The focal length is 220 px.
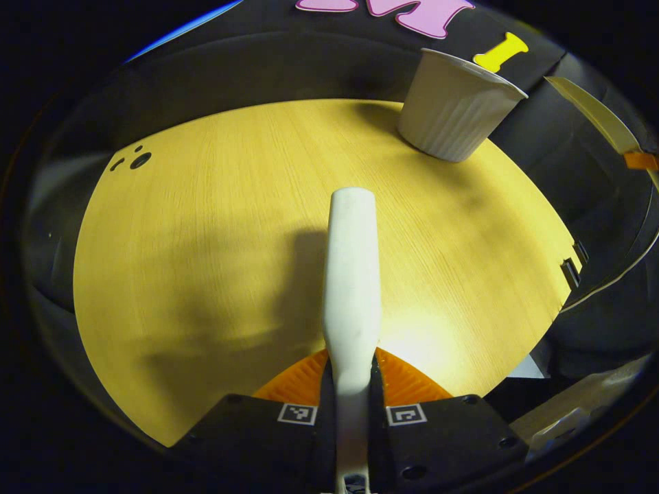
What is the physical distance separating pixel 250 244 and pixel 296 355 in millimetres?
134

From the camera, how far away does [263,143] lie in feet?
0.985

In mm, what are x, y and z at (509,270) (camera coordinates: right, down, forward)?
(261, 39, 241)

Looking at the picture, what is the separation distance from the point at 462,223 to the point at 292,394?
0.302 metres

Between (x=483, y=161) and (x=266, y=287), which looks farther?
(x=483, y=161)

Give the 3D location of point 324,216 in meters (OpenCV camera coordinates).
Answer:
(-0.006, -0.040, 0.248)

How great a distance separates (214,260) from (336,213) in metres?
0.149

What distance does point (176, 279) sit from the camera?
0.194 metres

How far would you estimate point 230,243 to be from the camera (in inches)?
8.67

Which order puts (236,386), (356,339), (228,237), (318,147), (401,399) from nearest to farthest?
(401,399) < (356,339) < (236,386) < (228,237) < (318,147)

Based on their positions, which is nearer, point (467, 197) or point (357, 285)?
point (357, 285)

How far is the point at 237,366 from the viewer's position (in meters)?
0.164

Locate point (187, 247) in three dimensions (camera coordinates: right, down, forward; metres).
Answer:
(-0.162, 0.000, 0.212)

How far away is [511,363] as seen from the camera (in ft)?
0.570

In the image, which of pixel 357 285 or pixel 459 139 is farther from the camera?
pixel 459 139

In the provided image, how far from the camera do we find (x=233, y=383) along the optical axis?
15.5 centimetres

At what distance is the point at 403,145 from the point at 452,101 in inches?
5.38

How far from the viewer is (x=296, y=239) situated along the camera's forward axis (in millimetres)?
230

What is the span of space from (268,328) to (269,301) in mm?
29

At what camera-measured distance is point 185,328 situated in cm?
17.2

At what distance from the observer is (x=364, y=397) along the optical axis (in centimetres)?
8.6

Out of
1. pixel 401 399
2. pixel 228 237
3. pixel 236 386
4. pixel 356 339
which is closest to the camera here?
pixel 401 399

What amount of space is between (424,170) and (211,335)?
14.94 inches
